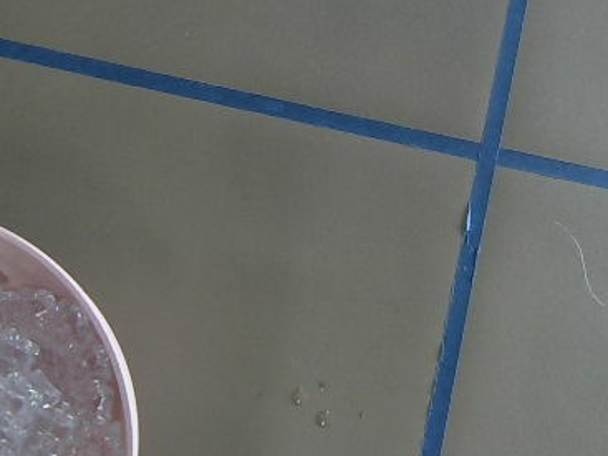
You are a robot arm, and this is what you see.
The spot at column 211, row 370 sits 0.407 m from the camera.
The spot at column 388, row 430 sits 0.402 m from the camera.
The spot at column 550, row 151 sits 0.413 m from the camera.
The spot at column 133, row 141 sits 0.418 m from the camera.
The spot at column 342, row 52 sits 0.421 m from the camera.
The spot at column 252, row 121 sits 0.418 m from the camera.
